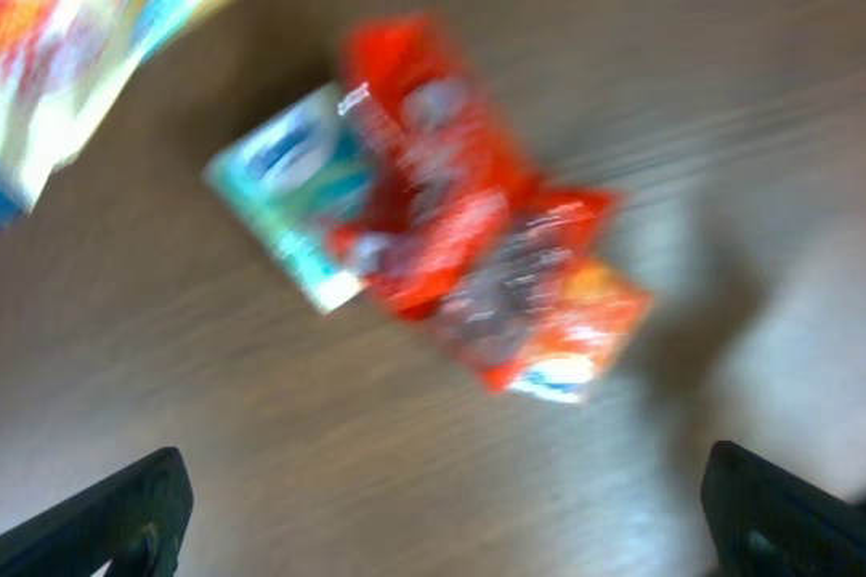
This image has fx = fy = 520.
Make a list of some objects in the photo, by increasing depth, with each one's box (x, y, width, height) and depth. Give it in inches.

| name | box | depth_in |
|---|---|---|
| red plastic wrapper | [334, 16, 202, 301] | 6.7 |
| colorful plastic package | [205, 85, 167, 229] | 7.8 |
| colorful plastic package | [433, 189, 180, 178] | 9.1 |
| red plastic wrapper | [430, 189, 221, 213] | 9.5 |
| colorful plastic package | [484, 258, 169, 144] | 10.0 |

